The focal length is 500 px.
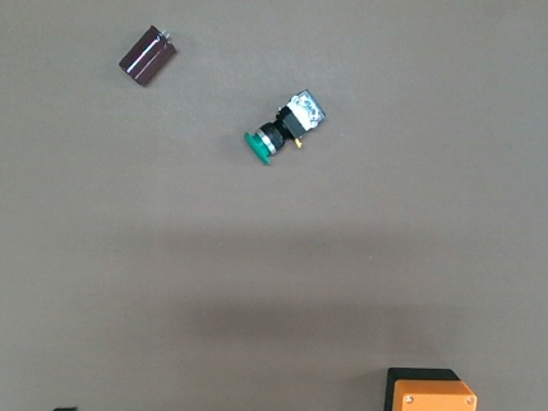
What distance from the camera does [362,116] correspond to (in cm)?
52.1

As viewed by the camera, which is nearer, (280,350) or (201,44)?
(201,44)

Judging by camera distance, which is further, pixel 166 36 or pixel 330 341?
pixel 330 341

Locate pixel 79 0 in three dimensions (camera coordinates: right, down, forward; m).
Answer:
(-0.193, -0.203, 0.500)

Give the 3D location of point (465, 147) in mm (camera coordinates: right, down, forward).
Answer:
(201, -60, 528)

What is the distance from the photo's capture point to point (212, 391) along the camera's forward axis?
21.69 inches

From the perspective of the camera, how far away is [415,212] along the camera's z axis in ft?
1.755

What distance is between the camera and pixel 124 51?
0.507m

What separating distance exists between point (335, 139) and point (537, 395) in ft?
1.246

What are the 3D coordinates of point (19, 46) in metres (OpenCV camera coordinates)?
(-0.257, -0.160, 0.503)

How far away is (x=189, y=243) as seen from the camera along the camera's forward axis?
1.741ft

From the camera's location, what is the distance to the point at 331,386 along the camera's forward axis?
0.555m

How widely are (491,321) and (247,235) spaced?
0.955ft

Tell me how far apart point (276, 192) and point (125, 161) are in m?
0.161

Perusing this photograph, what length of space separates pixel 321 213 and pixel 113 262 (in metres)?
0.231

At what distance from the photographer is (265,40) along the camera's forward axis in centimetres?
51.0

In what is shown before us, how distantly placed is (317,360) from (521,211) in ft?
0.908

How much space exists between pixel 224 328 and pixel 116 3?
356 mm

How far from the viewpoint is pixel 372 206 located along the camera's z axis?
0.532 m

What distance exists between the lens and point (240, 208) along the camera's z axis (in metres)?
0.528
